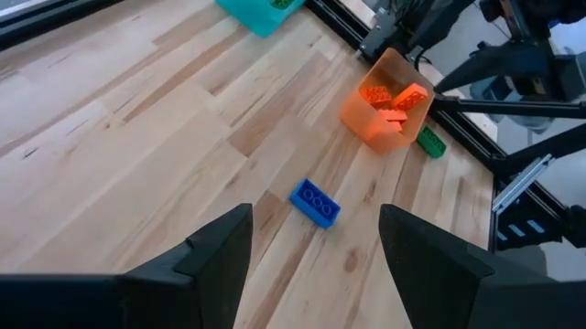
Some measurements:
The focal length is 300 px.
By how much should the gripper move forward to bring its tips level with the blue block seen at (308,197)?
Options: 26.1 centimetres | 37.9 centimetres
26.1 centimetres
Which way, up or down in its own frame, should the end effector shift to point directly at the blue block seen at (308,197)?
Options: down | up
down
